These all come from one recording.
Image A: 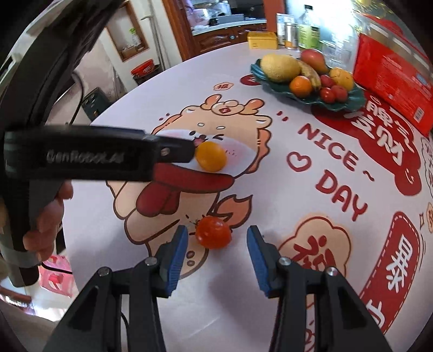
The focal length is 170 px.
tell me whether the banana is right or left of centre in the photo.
right
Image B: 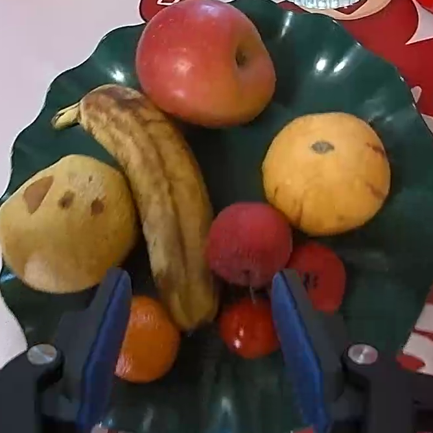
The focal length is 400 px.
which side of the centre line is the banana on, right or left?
left
